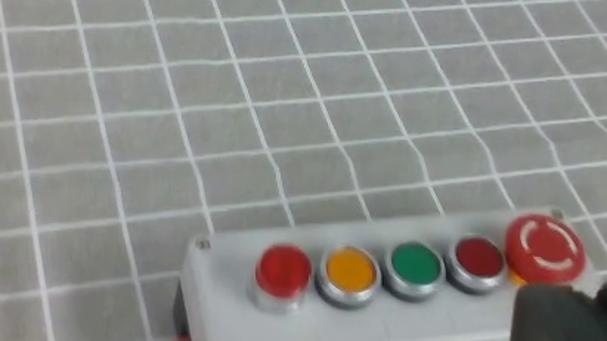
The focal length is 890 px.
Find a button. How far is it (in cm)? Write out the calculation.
Location: (544, 248)
Endpoints: (505, 248), (584, 248)
Size in the image = 584 − 505 = 79 px
Real size ≈ 3.9 cm
Distance = focal length × real size ÷ size in the image = 890 × 3.9 ÷ 79 = 43.9 cm
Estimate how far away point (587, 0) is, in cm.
71.4
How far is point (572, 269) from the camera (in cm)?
43.0
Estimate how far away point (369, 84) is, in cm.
61.1
